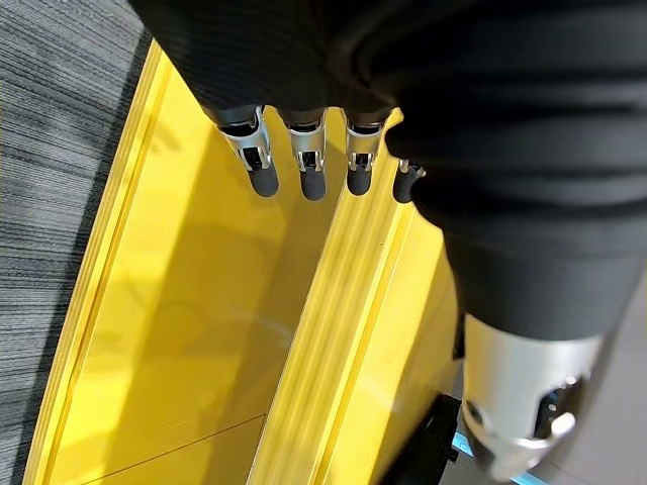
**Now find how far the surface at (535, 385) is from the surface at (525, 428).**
It's about 1.3 cm.

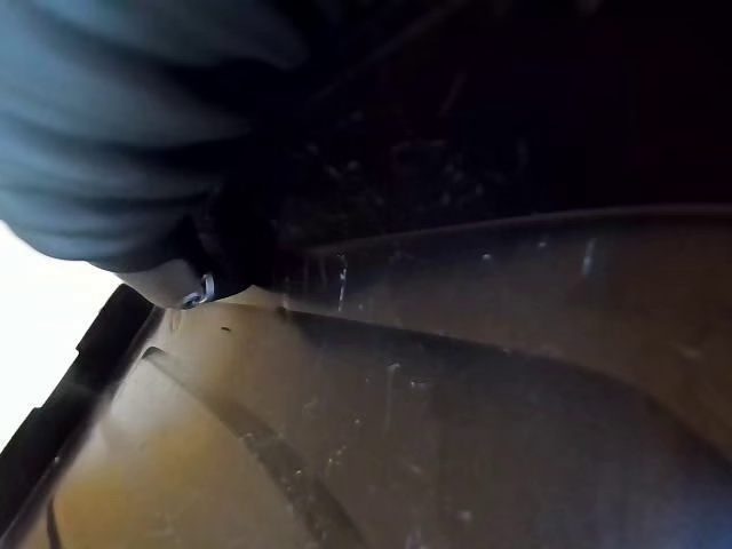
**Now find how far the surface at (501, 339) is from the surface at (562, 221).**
It's about 2.4 cm.

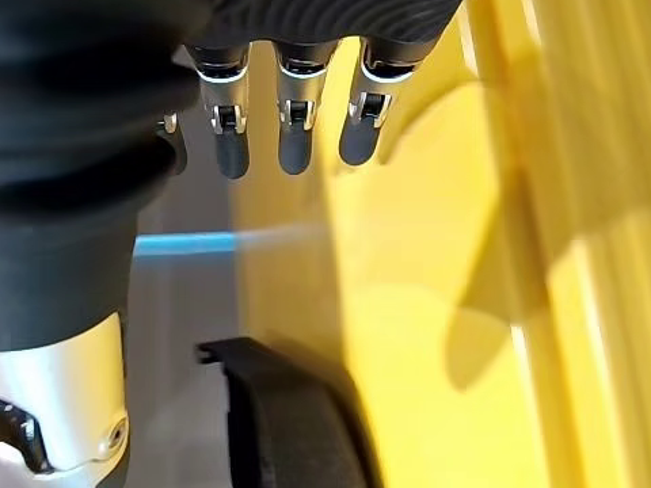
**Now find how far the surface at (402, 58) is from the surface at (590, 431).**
It's about 10.4 cm.

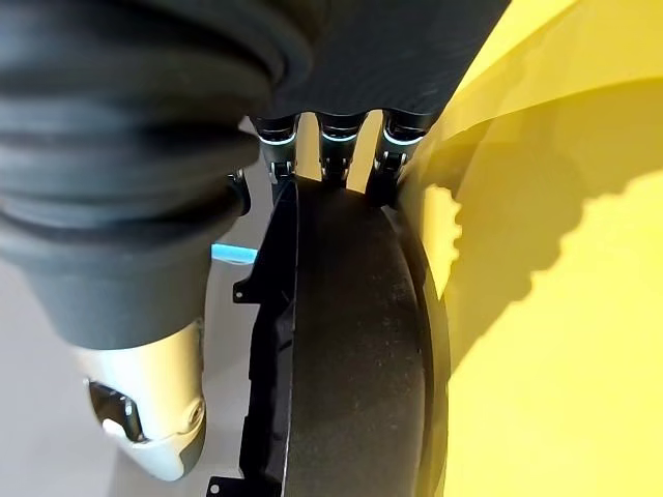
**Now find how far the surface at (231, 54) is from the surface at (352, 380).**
It's about 7.8 cm.

